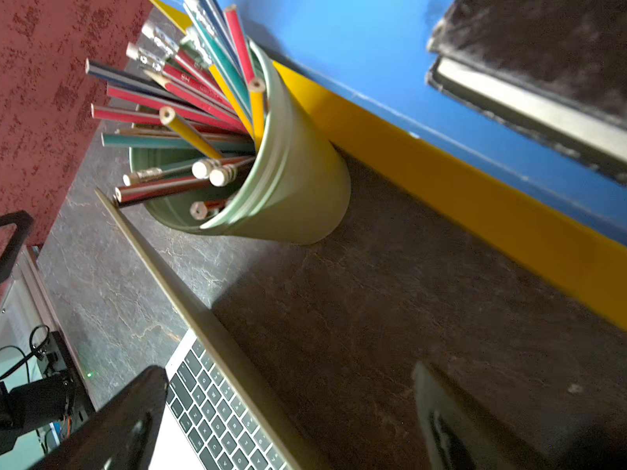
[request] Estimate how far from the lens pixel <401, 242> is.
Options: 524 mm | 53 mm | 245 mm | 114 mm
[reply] 245 mm
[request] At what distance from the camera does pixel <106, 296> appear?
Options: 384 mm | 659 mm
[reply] 384 mm
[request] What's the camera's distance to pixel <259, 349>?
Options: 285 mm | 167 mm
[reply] 285 mm
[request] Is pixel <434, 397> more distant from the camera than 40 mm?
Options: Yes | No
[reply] Yes
